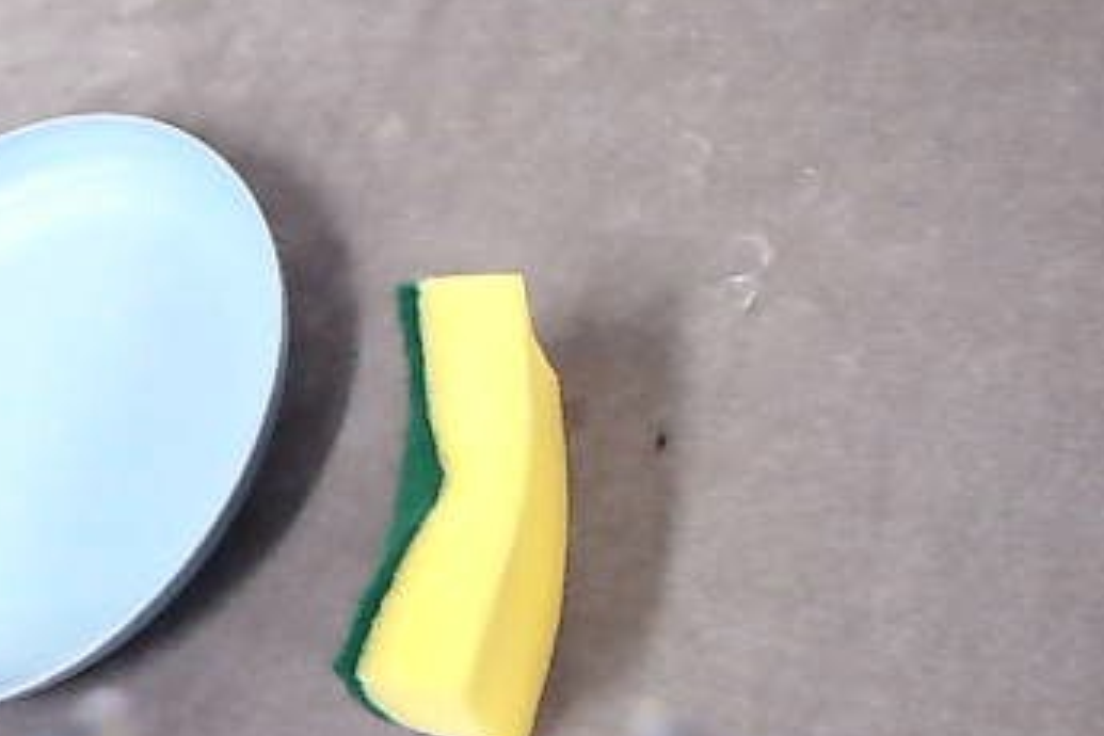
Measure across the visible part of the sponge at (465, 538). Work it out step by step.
True size ≈ 10.7 cm
Edges: (432, 732), (510, 275)
Apparent size = √((510 − 432)² + (732 − 275)²) = 464 px
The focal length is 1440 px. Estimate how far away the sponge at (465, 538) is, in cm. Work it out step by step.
Distance = focal length × true size ÷ apparent size = 1440 × 10.7 ÷ 464 = 33.2 cm
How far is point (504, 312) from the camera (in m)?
0.333
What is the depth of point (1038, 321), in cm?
34.3
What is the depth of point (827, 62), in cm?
39.6
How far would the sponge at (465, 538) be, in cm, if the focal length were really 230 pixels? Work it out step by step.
Distance = focal length × true size ÷ apparent size = 230 × 10.7 ÷ 464 = 5.3 cm
